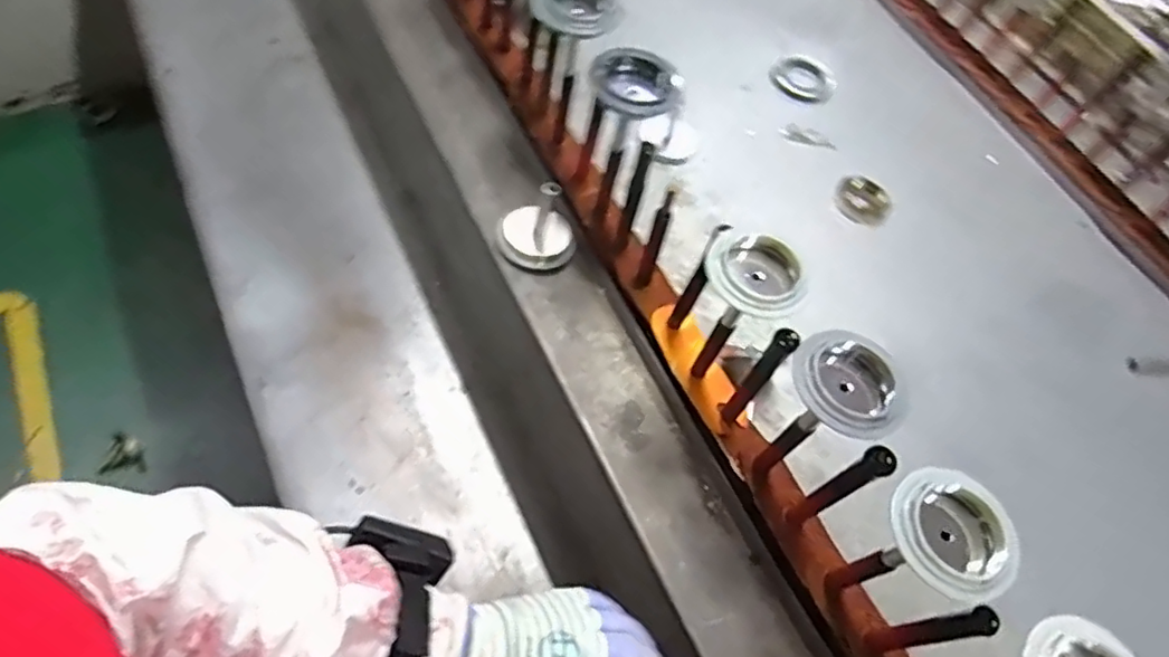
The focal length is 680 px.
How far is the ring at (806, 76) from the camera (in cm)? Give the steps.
Edges: (770, 80), (834, 80)
True span: about 8.6 cm
Apparent span = 834 - 770 = 64 px
Distance from the camera = focal length * true span / apparent span = 680 * 8.6 / 64 = 91.4 cm
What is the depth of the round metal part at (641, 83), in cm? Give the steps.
Edges: (591, 87), (680, 87)
True span: about 7.7 cm
Apparent span = 680 - 591 = 89 px
Distance from the camera = focal length * true span / apparent span = 680 * 7.7 / 89 = 58.8 cm
